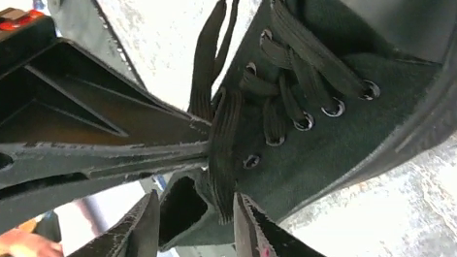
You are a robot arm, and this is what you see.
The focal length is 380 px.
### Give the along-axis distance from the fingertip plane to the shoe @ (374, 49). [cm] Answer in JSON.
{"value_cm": 2.1}

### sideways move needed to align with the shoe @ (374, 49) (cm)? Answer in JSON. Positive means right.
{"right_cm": 5.7}

